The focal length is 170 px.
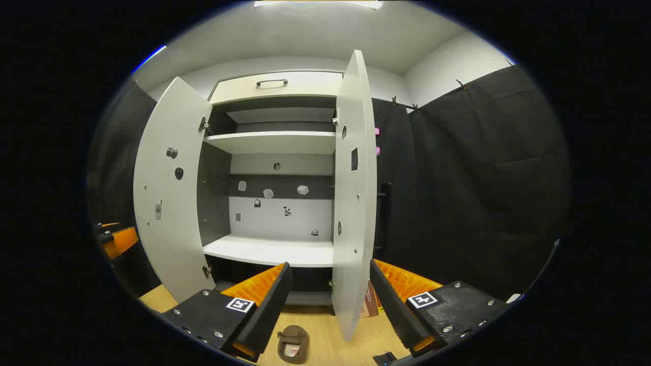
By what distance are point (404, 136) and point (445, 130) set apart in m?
0.348

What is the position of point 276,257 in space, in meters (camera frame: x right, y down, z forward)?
(-0.174, 0.280, 0.502)

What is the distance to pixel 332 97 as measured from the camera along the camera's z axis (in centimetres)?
55.5

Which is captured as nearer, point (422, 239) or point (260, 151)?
point (260, 151)

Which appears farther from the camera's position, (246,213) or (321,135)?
(246,213)

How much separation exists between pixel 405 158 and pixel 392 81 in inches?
67.04

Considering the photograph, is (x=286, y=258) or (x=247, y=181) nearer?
(x=286, y=258)

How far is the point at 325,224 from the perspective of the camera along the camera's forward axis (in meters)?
0.817

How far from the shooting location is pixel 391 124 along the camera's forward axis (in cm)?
111.1

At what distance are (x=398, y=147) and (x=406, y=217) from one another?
0.575 m

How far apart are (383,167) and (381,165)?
0.016m

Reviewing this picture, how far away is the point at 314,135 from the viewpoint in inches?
21.28

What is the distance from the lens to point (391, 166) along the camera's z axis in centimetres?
104.9

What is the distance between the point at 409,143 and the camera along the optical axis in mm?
1099

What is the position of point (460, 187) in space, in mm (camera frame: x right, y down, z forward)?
(834, 7, 761)

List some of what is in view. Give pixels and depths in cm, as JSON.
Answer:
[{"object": "shoe cabinet", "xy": [274, 203], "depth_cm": 80.0}]

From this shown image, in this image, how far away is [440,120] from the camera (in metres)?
0.907

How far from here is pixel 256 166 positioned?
799 mm
